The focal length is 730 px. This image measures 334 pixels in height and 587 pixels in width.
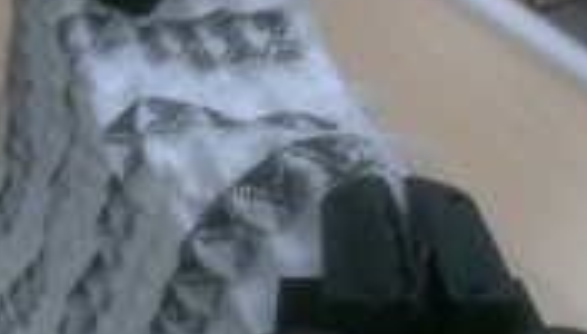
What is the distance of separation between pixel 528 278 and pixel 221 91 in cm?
27.0

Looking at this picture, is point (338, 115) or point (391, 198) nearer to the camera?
point (391, 198)

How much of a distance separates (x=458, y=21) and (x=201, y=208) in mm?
455

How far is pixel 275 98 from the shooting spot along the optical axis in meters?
0.147

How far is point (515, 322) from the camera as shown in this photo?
0.070 metres

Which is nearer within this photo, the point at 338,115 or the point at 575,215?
the point at 338,115

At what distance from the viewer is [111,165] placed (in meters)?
0.136

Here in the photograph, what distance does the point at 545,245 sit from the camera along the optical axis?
38.9cm

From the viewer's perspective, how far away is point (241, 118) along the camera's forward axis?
0.142 metres

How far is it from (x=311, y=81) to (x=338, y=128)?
2.2 cm

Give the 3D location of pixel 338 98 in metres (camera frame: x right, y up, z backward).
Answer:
(0.009, 0.013, -0.144)

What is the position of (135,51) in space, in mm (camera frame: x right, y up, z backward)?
(-33, 24, -155)

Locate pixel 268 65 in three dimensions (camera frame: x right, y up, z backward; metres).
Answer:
(-0.005, 0.021, -0.151)

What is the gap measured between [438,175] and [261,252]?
0.314m

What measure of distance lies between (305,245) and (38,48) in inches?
3.60

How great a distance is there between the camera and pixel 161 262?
0.415 ft

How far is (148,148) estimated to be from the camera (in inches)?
5.28

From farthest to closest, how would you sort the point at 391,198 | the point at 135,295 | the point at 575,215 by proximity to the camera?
the point at 575,215 > the point at 135,295 > the point at 391,198

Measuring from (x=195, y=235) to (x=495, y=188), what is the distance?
0.325 m

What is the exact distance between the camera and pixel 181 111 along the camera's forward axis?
147 millimetres

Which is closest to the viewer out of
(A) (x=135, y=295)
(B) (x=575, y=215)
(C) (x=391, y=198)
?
(C) (x=391, y=198)

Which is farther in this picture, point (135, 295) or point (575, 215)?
point (575, 215)

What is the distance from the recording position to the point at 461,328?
0.072m
